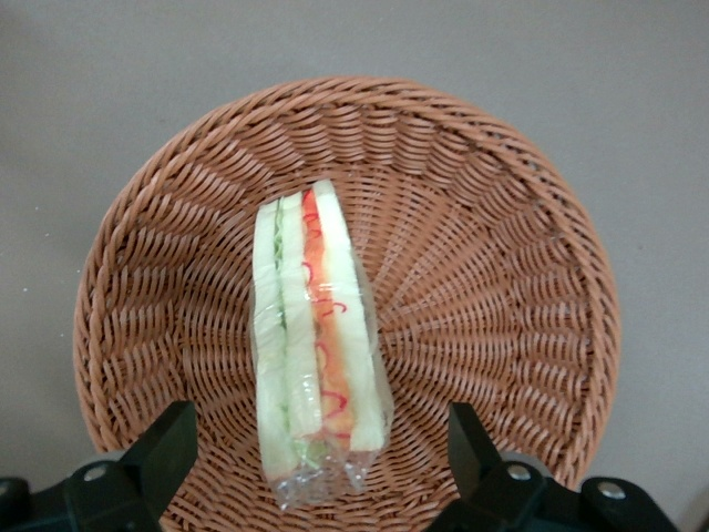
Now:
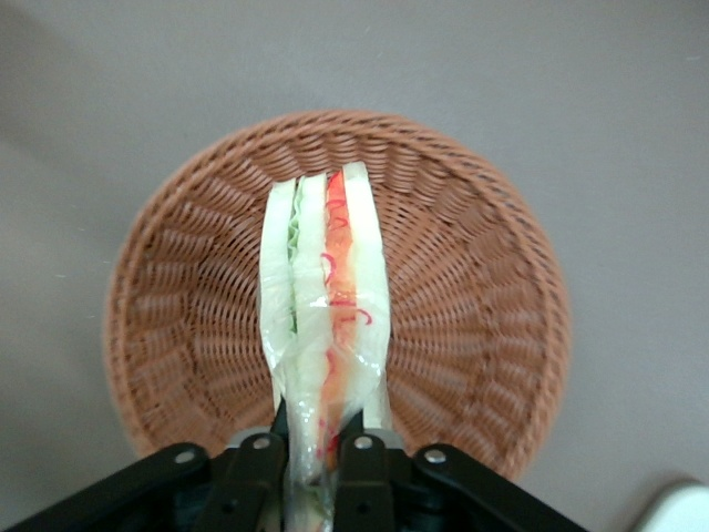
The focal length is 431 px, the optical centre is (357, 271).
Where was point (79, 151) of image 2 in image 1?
[38, 144]
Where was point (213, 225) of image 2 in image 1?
[197, 222]
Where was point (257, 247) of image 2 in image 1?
[249, 247]
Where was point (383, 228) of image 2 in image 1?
[395, 217]
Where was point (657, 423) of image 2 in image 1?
out of view
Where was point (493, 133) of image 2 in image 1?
[513, 103]
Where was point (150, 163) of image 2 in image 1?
[122, 155]
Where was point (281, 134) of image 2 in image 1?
[273, 108]
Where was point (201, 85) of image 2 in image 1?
[177, 63]
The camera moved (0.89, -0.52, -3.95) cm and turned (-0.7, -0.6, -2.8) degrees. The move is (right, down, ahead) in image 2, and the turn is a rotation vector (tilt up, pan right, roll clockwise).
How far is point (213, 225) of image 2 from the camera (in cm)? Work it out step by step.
Match in image 1: (197, 222)
Lens distortion: small
Corrected for the turn = (197, 222) rotated by (0.7, 0.6, 2.8) degrees = (205, 209)
Disparity in y = 209 − 225 = -16 px
Pixels from centre = 209 − 271 = -62 px
Depth = (focal length × move down − pixels from centre × move ahead) / disparity = (431 × (-0.52) − (-62) × (-3.95)) / (-16) = (-224.12 − 244.9) / (-16) = -469.02 / (-16) = 29.3 cm
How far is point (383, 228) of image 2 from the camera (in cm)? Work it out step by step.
Match in image 1: (395, 217)
Lens distortion: small
Corrected for the turn = (395, 217) rotated by (0.7, 0.6, 2.8) degrees = (402, 214)
Disparity in x = 402 − 383 = 19 px
Pixels from centre = 402 − 357 = 45 px
Depth = (focal length × move right − pixels from centre × move ahead) / disparity = (431 × 0.89 − 45 × (-3.95)) / 19 = (383.59 − (-177.75)) / 19 = 561.34 / 19 = 29.5 cm
